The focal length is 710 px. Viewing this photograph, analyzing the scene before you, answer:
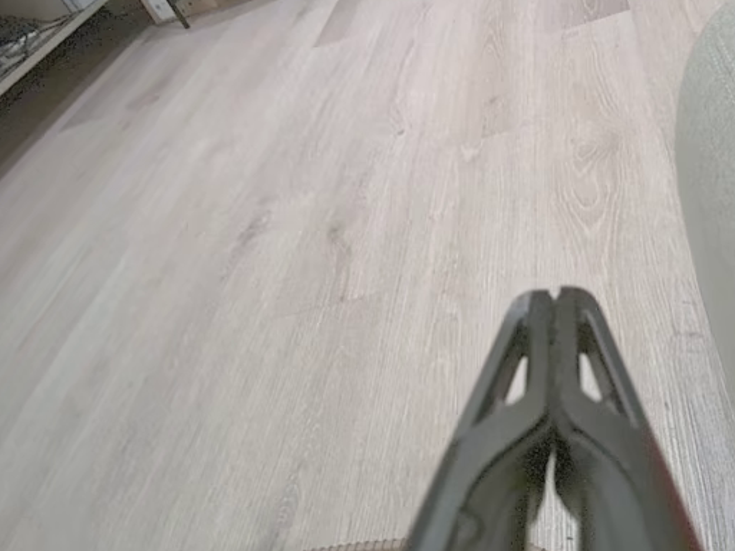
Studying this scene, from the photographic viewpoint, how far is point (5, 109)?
7.868 feet

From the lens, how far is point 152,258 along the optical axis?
127.9 centimetres

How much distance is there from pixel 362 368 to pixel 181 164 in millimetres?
811

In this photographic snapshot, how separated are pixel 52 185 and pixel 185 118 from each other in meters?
0.31

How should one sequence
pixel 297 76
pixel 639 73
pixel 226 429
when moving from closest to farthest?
pixel 226 429, pixel 639 73, pixel 297 76

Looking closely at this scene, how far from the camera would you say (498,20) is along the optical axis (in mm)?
1387

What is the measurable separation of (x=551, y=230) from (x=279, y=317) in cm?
37.3

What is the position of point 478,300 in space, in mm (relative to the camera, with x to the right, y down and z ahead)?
(130, 31, 843)

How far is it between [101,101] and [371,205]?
4.050 feet

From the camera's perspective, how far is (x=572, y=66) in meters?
1.13

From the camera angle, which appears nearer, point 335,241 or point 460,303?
point 460,303

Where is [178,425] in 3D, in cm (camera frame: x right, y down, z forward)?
(-20.8, 17.1, 93.8)

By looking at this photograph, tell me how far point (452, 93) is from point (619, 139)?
0.39 m

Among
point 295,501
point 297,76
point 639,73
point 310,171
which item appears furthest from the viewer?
point 297,76

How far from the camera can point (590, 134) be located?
3.204 ft

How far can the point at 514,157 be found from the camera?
1019mm

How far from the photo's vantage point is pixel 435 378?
0.79 metres

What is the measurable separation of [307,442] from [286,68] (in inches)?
42.10

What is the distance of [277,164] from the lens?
1.33m

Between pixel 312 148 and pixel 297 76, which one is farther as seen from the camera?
pixel 297 76

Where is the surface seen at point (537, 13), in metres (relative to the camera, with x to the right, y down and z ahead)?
(0.324, -0.510, 1.337)

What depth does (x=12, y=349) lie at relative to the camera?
1.27 metres
